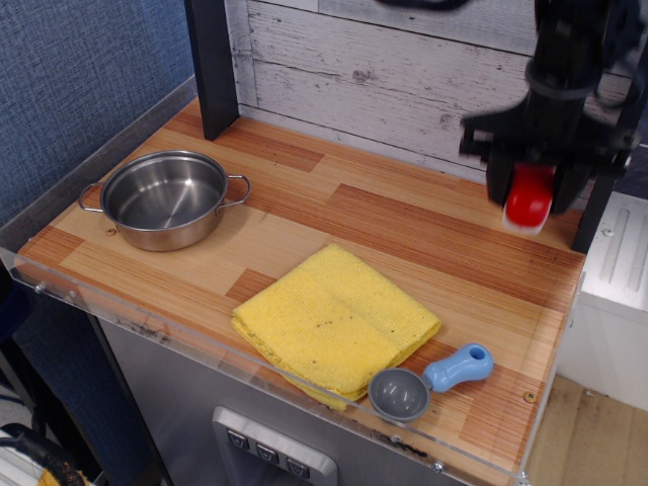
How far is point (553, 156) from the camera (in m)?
0.388
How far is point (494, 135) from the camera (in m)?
0.381
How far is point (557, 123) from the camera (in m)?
0.357
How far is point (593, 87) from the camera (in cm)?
33.1
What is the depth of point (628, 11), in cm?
29.7
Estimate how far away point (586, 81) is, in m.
0.334
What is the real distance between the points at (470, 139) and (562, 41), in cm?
9.3
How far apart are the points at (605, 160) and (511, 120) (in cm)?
6.3
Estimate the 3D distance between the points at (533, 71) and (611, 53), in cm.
4.2
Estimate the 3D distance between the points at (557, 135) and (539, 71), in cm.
4.4
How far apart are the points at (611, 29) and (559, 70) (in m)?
0.037
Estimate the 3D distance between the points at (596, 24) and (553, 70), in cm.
3.2
